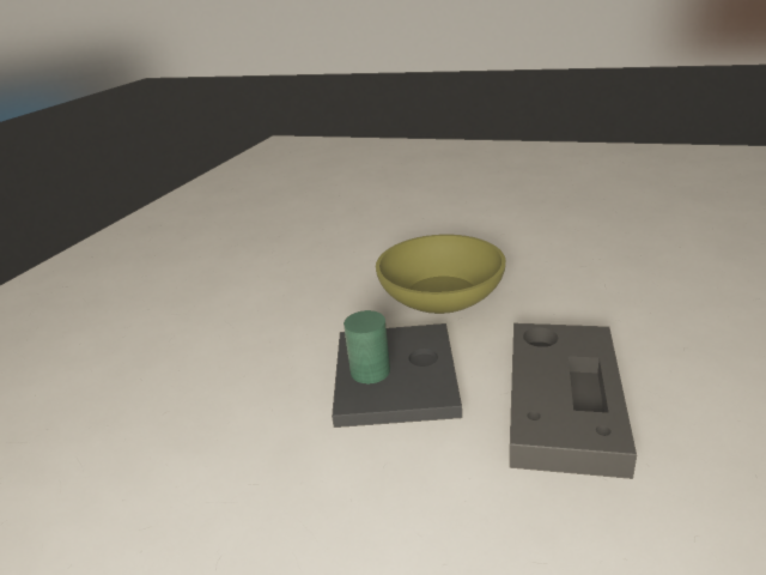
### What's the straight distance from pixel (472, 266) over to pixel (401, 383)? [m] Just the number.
0.158

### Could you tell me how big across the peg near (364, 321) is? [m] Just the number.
0.026

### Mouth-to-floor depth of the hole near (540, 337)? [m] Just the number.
0.012

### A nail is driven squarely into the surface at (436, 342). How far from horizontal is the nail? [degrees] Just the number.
90

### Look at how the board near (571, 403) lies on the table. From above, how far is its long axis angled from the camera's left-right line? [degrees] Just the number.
78

